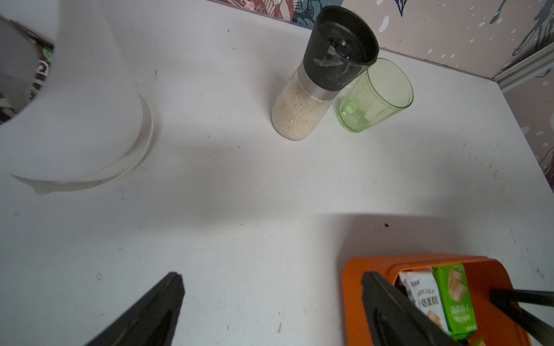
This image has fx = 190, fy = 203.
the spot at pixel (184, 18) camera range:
0.28 m
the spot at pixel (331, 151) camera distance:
0.28 m
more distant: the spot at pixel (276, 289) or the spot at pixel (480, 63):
The spot at pixel (480, 63)
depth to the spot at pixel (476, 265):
0.23 m
